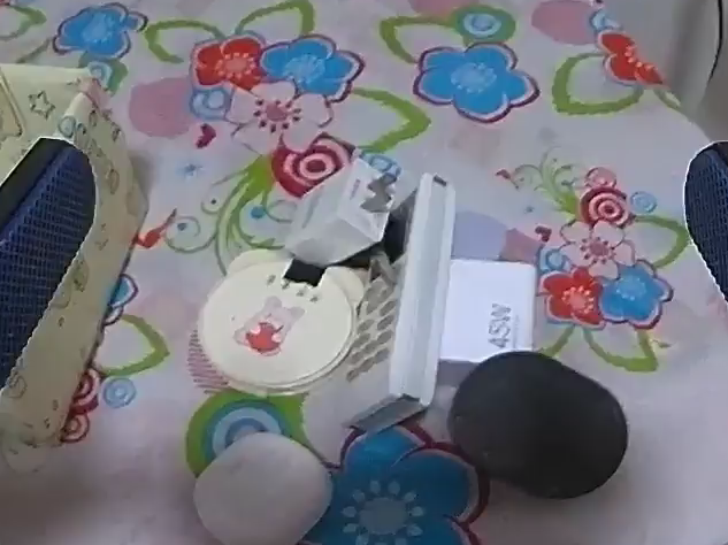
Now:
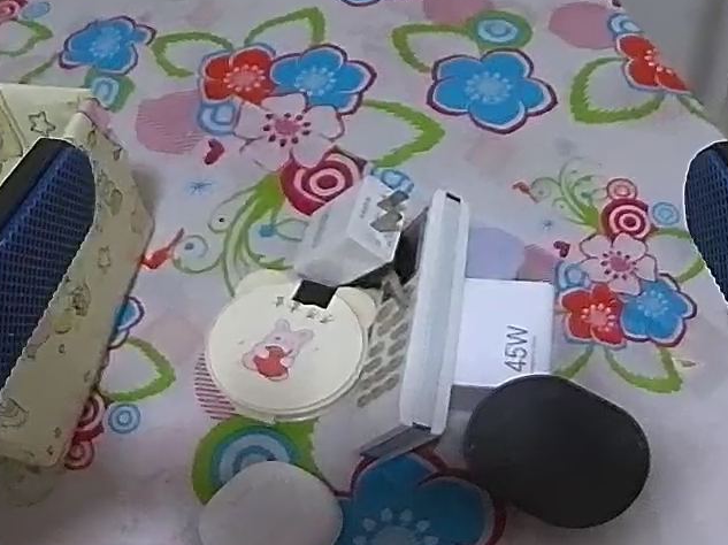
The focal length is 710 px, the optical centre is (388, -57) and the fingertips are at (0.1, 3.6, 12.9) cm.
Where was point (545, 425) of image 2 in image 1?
[527, 400]
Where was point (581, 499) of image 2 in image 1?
[562, 471]
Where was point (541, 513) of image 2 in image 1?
[523, 484]
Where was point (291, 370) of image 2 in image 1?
[282, 346]
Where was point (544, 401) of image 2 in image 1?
[526, 377]
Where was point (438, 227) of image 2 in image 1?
[426, 209]
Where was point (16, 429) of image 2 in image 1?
[15, 400]
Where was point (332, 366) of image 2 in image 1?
[322, 341]
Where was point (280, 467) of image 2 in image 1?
[271, 439]
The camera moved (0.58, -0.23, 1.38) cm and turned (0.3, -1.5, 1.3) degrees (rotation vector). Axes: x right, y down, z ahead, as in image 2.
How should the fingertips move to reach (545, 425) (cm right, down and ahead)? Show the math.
In image 1: (527, 400)
Lens distortion: too large to triangulate
Estimated depth ~ 21.4 cm
Right of the camera ~ 5.8 cm
Down from the camera ~ 17.8 cm
Offset = (right, down, depth) - fingertips = (5.8, 17.8, 21.4) - (0.1, 3.6, 12.9) = (5.7, 14.2, 8.5) cm
Would the fingertips close on that exact spot? no
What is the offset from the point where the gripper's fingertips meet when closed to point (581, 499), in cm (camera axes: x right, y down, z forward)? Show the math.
In image 1: (562, 471)
Lens distortion: too large to triangulate
Estimated depth ~ 19.1 cm
Right of the camera ~ 7.0 cm
Down from the camera ~ 20.1 cm
Offset = (right, down, depth) - fingertips = (7.0, 20.1, 19.1) - (0.1, 3.6, 12.9) = (6.9, 16.5, 6.2) cm
Would the fingertips close on that exact spot? no
